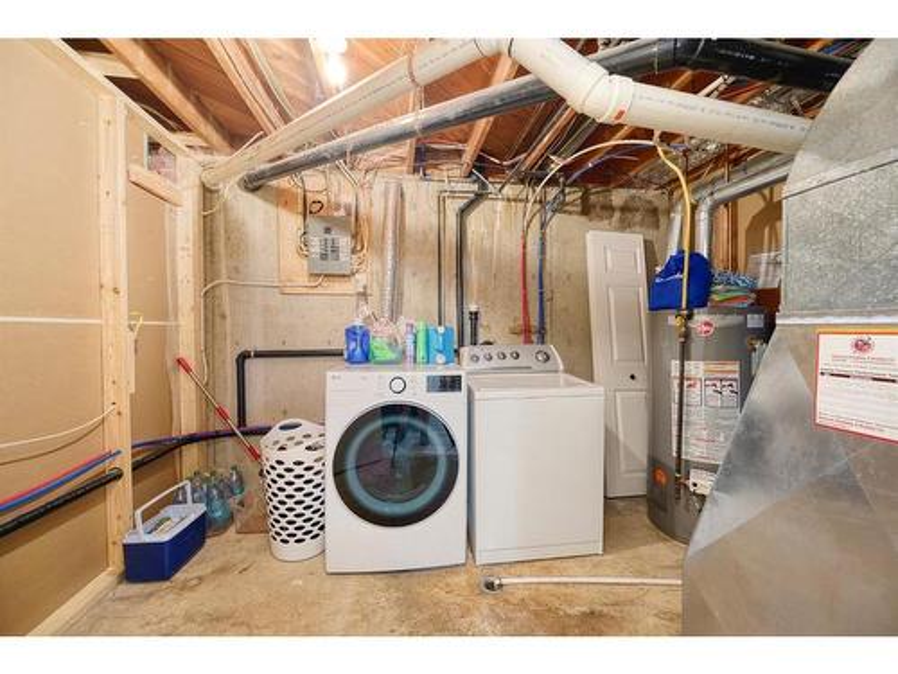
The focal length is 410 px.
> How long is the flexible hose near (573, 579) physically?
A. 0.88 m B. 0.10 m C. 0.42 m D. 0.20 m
A
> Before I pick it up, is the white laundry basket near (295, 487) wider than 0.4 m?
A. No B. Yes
A
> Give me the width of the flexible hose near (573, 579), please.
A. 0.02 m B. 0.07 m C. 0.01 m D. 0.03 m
D
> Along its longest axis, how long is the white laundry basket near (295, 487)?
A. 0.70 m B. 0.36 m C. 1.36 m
A
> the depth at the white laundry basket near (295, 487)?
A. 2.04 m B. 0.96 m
A
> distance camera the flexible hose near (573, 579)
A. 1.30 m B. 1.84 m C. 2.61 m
B
